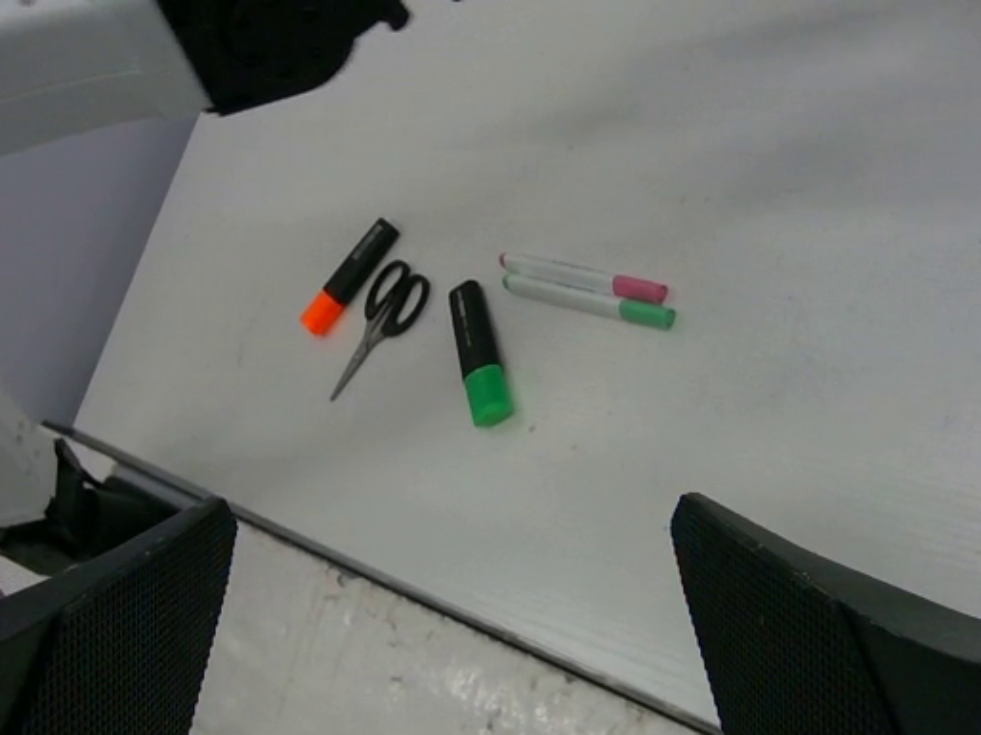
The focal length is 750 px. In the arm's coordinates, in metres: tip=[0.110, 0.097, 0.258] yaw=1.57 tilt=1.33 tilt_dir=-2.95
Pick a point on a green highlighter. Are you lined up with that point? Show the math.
Green highlighter: pixel (489, 396)
Spot straight below the gripper: (796, 617)
Offset right in the image ≈ -0.154 m
Offset up in the image ≈ 0.141 m
Image right, in the arm's axes = (cos(yaw), sin(yaw)) = (cos(1.57), sin(1.57)) = (0.001, 1.000)
Image up, in the arm's axes = (-sin(yaw), cos(yaw)) = (-1.000, 0.001)
Move = offset right × image right + offset up × image up = -0.154 × (0.001, 1.000) + 0.141 × (-1.000, 0.001) = (-0.141, -0.154) m
Target = tip + move = (0.110, 0.097) + (-0.141, -0.154) = (-0.031, -0.057) m
Length of the move = √((-0.141)² + (-0.154)²) = 0.209 m
Lined up (within 0.02 m)? 0.209 ≥ 0.02, so no
